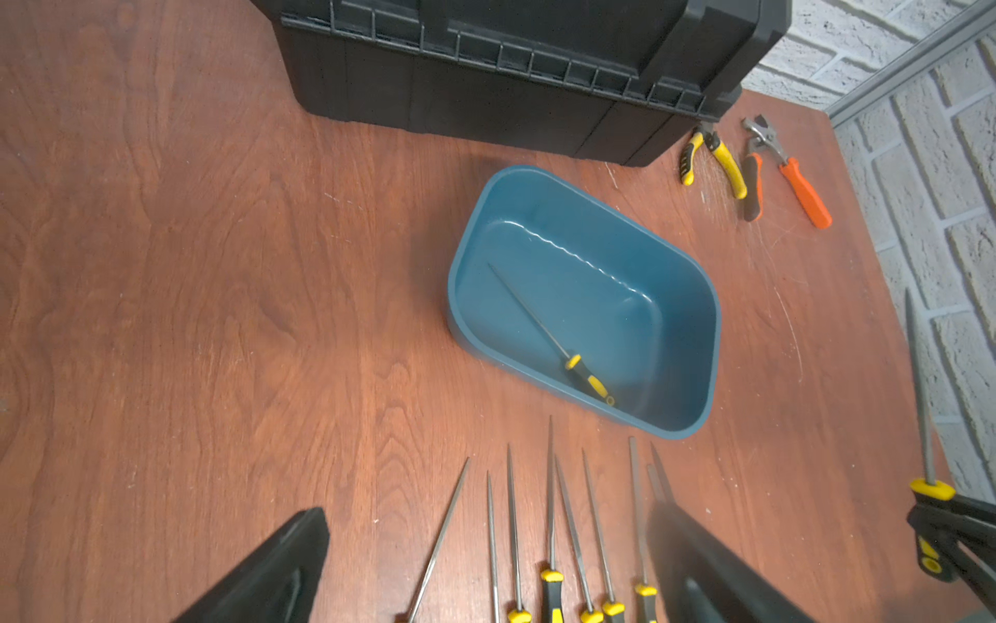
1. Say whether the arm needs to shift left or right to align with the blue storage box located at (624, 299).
right
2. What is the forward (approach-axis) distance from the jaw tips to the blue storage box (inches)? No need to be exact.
11
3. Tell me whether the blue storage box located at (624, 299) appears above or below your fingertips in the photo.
above
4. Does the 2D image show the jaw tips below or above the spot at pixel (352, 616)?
above
